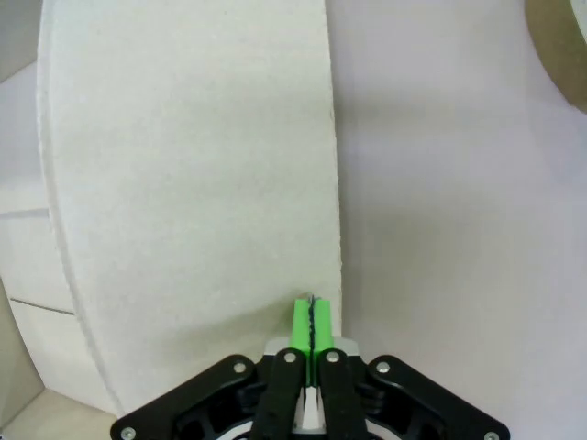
Checking: how far is the spot at [311, 37] from the spot at [141, 62]? I need it in m.
0.075
Depth check: is the spot at [311, 37] in front of the spot at [141, 62] from the camera's point of view?
Nope
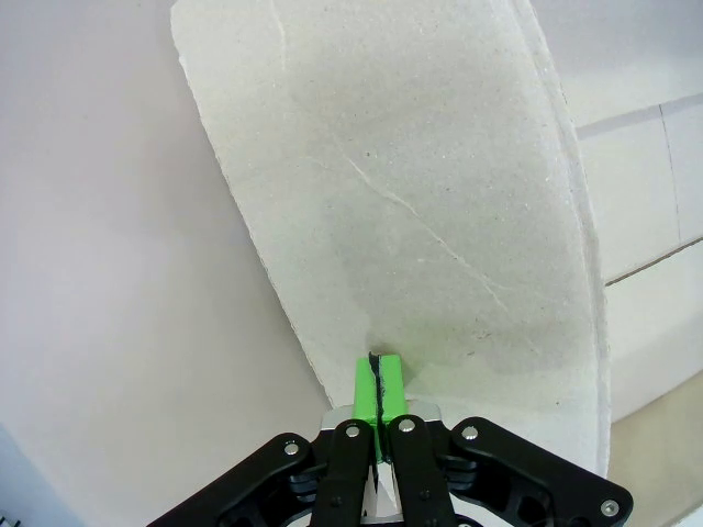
Checking: how far is the spot at [91, 199] from the spot at [642, 473]? I need it in m.
0.395
Depth check: is the spot at [364, 31] in front of the spot at [450, 295] from the camera's point of view?
Yep
